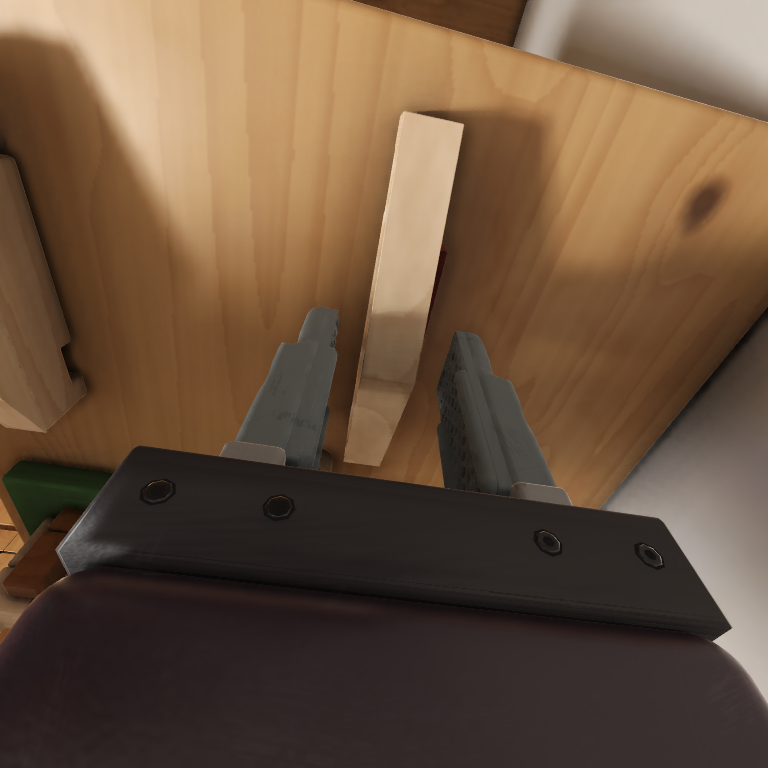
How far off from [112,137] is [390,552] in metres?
0.197

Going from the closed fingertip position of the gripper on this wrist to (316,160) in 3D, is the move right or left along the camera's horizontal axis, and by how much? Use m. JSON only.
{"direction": "left", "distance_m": 0.031}

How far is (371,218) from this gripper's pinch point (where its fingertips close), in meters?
0.067

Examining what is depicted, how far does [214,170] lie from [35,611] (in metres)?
0.172

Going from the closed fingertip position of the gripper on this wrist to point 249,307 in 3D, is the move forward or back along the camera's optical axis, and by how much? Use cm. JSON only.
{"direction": "forward", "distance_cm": 4.9}

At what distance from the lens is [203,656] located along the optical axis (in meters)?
0.042

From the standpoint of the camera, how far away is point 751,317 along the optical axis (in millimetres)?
202

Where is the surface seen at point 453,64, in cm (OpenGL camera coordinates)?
(2.6, 11.8, -14.6)

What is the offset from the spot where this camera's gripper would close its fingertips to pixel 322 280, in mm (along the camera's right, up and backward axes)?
(-33, 38, -41)

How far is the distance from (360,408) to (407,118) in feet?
0.338

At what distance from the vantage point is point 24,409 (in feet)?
0.620

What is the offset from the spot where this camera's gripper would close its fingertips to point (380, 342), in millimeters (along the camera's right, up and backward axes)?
(-4, 2, 13)

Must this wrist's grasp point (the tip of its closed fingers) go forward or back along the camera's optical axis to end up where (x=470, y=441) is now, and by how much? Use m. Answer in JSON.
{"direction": "back", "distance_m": 0.052}

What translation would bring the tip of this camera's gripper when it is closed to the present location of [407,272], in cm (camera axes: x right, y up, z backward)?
(0.5, 2.6, 1.7)

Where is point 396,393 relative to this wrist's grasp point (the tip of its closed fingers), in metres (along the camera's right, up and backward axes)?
(0.002, -0.016, 0.002)

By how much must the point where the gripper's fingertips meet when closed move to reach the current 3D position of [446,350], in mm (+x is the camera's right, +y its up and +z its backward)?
(32, 6, -62)

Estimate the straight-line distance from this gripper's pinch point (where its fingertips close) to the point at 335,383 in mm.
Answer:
83

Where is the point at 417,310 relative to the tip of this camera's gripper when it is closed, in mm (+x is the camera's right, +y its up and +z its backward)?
(9, 13, 14)

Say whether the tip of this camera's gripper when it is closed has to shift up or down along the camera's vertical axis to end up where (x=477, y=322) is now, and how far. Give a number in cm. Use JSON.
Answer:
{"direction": "up", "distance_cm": 2.0}

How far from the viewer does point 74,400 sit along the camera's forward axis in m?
0.223
